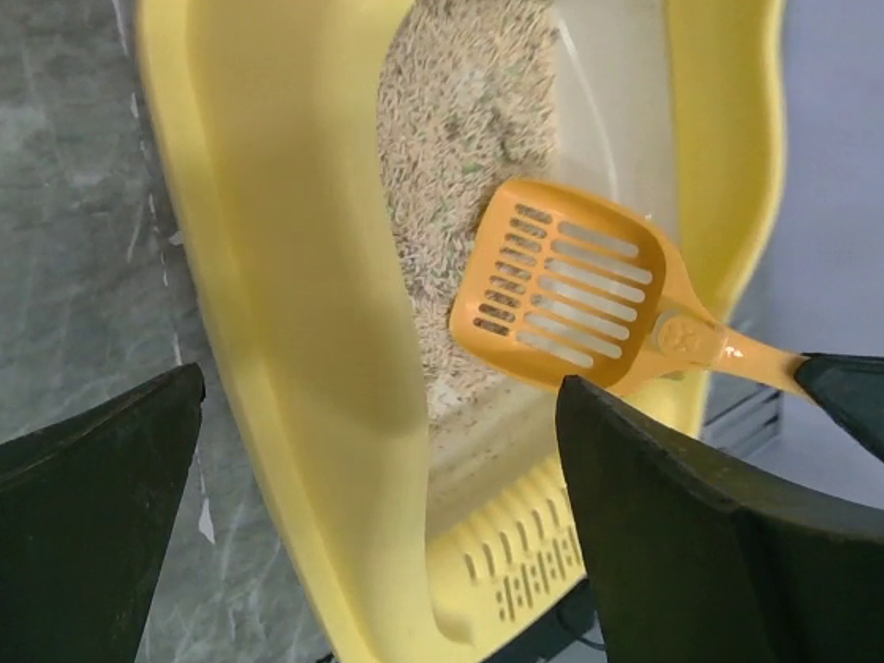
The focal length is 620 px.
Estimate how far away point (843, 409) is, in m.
0.275
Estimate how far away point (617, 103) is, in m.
0.360
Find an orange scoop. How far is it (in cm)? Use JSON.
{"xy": [574, 287], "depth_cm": 34.2}
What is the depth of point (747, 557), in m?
0.066
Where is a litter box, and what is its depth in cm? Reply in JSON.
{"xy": [392, 511], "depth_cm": 20.5}
